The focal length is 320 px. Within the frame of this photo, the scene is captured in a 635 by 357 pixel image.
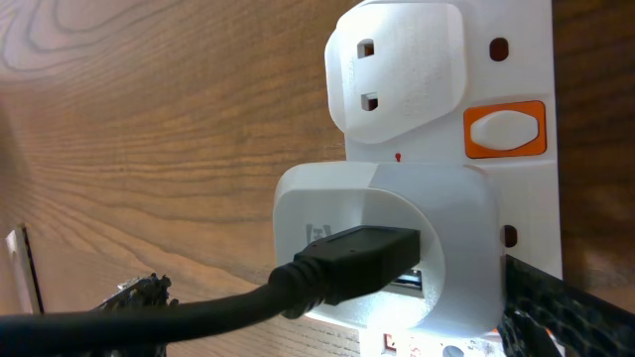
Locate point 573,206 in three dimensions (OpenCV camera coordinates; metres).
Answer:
(0.086, 0.010, 0.106)

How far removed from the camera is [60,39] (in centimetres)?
33.1

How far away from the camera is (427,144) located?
0.105 meters

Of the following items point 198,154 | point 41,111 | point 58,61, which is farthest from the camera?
point 41,111

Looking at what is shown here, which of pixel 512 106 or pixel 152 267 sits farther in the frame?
pixel 152 267

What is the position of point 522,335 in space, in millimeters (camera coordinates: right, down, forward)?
(46, 35, 71)

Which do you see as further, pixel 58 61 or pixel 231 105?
pixel 58 61

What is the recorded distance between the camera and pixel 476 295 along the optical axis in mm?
76

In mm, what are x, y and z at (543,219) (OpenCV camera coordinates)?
(68, 13, 94)

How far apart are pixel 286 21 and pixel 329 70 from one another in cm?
6.7

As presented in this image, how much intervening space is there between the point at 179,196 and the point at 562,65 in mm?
228

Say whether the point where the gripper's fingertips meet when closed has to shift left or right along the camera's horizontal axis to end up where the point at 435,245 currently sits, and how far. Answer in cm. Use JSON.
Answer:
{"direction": "right", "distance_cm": 2.9}

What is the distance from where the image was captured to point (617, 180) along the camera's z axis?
0.100m

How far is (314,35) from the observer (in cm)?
15.9

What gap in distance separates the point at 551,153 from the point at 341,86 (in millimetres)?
69

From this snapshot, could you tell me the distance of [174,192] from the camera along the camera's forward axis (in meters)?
0.239

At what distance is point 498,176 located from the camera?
0.096 metres

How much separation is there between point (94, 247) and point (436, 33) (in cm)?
36.8

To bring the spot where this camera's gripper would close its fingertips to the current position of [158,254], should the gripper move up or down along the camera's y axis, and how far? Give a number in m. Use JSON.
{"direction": "down", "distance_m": 0.028}

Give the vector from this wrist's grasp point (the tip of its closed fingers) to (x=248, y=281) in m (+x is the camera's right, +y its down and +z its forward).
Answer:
(-0.041, 0.030, 0.106)

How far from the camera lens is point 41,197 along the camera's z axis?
0.406m

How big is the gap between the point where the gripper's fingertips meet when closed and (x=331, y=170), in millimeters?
37

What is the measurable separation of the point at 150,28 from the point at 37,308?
0.447m

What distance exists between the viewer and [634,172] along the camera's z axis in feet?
0.320

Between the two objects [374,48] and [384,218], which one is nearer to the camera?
[384,218]

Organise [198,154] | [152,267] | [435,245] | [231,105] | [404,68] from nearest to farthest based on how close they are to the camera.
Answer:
[435,245] < [404,68] < [231,105] < [198,154] < [152,267]

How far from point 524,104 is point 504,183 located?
0.079 ft
